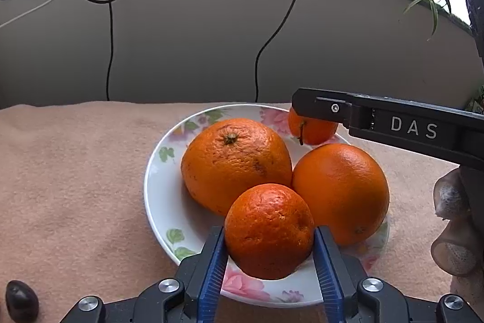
Which direction, right or left, gets the pink cloth at (51, 177) over to the floral white plate at (161, 196)?

Right

In this image, would the tangerine be right or left of the floral white plate at (161, 196)?

Right

If the fingers spread to 2 cm, is the tangerine too wide for them? Yes or no?

Yes

